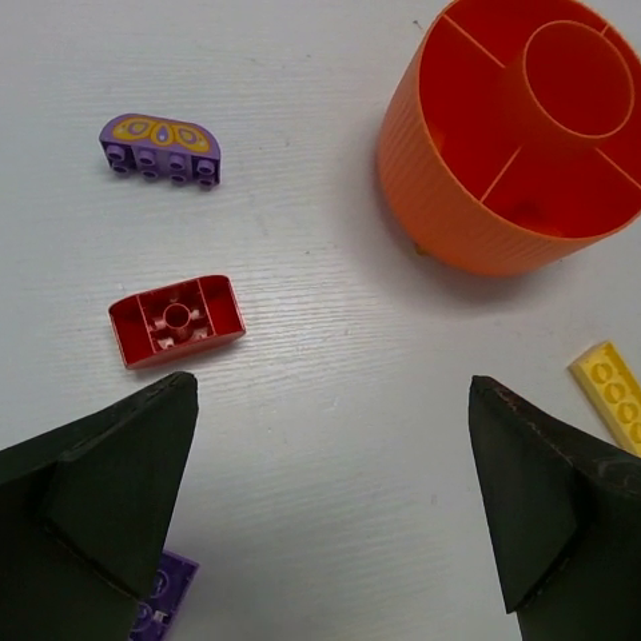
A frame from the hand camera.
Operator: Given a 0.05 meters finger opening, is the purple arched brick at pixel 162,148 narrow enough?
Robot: Yes.
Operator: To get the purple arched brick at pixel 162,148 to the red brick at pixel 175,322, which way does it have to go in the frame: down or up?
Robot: Down.
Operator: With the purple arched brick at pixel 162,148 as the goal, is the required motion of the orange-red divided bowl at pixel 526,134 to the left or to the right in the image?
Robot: Left.
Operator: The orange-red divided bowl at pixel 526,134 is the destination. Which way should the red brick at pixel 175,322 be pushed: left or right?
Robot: Right.
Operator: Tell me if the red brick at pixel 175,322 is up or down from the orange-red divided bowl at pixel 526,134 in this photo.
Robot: Down.
